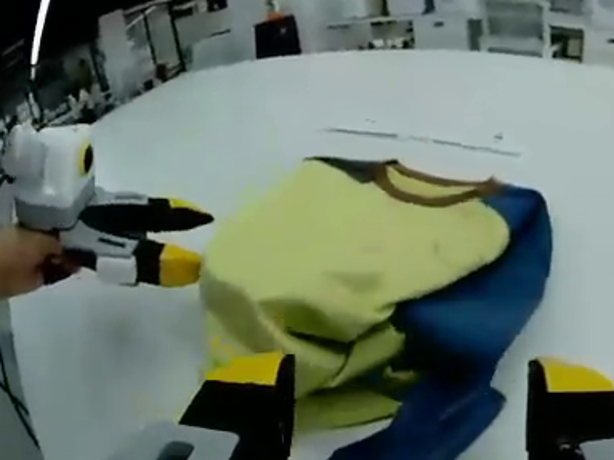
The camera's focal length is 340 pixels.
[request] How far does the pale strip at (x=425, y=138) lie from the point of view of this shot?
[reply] Looks like 42.1 cm.
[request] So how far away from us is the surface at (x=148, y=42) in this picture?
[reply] 474.5 cm, roughly.
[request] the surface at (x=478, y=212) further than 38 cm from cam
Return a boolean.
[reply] false
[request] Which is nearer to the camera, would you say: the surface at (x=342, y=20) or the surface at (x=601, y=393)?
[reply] The surface at (x=601, y=393) is in front.
